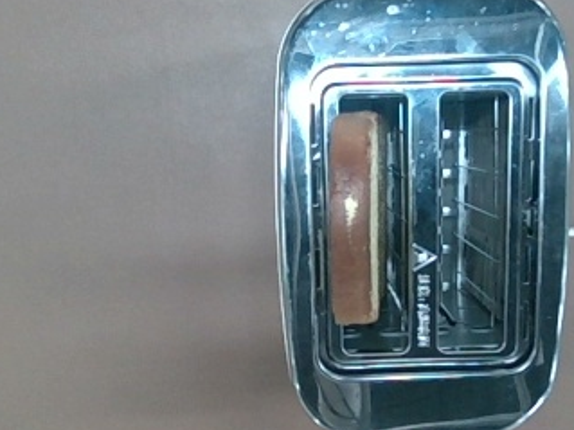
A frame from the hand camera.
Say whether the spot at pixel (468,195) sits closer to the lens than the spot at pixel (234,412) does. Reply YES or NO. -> YES
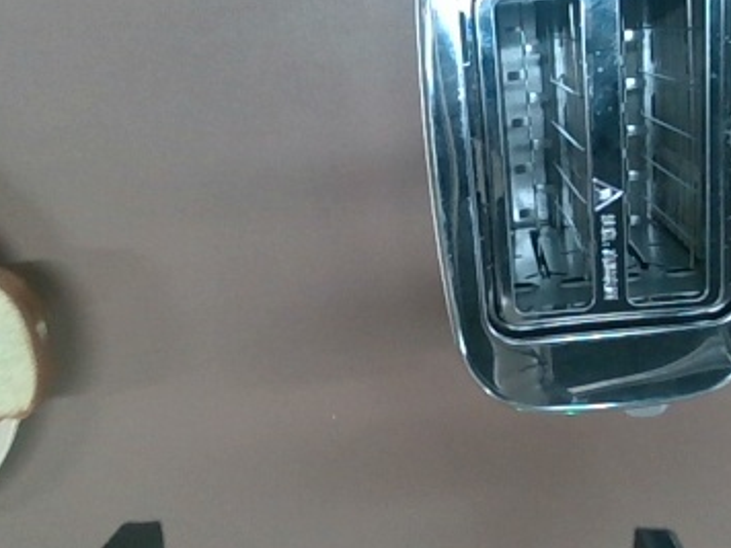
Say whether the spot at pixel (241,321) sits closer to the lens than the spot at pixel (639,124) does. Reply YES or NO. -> NO
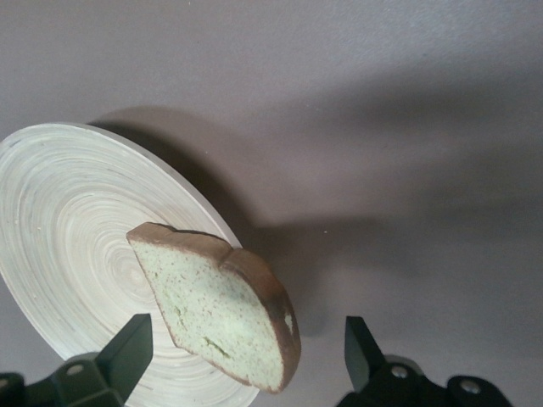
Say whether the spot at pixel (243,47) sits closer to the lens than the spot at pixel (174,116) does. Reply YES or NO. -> YES
